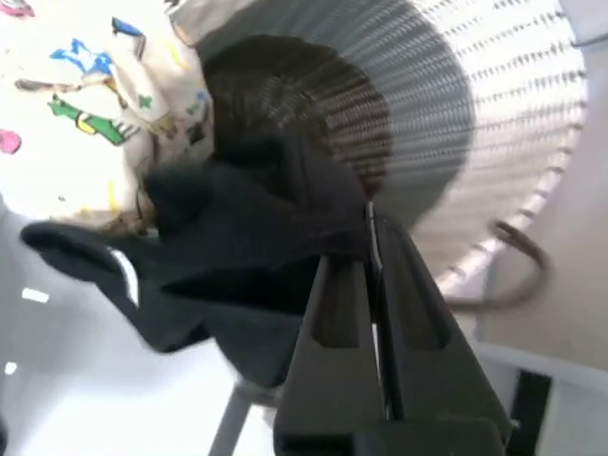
> Depth reading at the surface at (339, 28)? A rough figure will do.
547 mm
> Let me know the depth of the surface at (117, 128). A rough figure will do.
240 mm
> Estimate depth: the surface at (283, 85). A rough figure will do.
692 mm
> Tell me if the surface at (78, 111) is farther away than the surface at (496, 138). Reply YES or NO.
NO
> Estimate the distance that separates the surface at (78, 111) and the surface at (283, 85). A rough figure will do.
500 mm
> Where along the depth axis is the surface at (14, 427), counting from the camera? A rough figure will do.
595 mm
> Compute the depth of the surface at (375, 107) in camera coordinates. A rough figure will do.
686 mm
> how far the surface at (117, 128) from the surface at (14, 427)
A rough figure will do.
569 mm
